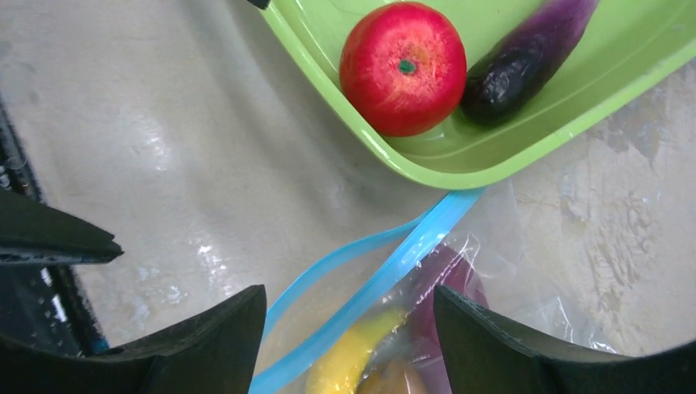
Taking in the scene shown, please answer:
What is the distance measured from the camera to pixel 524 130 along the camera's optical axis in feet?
0.72

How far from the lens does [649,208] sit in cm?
28.7

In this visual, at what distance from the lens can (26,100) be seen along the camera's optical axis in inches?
9.07

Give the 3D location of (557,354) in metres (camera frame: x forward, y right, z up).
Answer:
(0.070, 0.040, -0.030)

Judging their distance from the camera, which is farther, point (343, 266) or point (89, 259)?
point (343, 266)

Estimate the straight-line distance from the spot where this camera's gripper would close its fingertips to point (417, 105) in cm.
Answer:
10.5

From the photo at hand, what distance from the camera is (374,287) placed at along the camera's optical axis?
0.569 ft

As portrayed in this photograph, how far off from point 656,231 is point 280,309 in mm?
307

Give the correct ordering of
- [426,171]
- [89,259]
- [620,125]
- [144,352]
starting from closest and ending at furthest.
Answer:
[144,352]
[89,259]
[426,171]
[620,125]

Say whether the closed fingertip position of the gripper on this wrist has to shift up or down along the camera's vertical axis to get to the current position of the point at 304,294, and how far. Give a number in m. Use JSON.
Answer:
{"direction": "down", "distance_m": 0.031}

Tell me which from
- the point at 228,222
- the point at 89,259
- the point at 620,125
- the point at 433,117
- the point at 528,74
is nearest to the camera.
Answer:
the point at 89,259

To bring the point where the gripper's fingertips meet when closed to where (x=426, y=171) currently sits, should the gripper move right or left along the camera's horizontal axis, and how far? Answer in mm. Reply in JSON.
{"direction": "right", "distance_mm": 39}

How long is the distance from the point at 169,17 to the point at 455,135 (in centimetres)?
21.4

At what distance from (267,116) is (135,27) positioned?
4.08 inches

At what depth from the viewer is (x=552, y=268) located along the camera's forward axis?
279 mm

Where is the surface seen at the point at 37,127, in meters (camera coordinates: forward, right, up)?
(0.232, -0.209, 0.049)

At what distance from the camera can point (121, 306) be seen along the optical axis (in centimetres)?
24.3

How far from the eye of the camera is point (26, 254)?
0.09 meters

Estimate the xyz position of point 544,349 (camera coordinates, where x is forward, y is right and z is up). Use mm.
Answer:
(74, 40, -31)

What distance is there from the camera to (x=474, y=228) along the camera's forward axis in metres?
0.27

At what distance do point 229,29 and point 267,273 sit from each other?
17.1 centimetres

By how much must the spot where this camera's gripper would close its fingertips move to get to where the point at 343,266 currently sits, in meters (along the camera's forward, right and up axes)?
(0.113, -0.006, -0.011)

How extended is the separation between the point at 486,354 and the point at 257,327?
7.6cm

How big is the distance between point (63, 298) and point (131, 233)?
61 mm

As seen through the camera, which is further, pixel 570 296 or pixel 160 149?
pixel 570 296

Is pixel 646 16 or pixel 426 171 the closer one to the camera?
pixel 426 171

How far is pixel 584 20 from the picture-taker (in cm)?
23.5
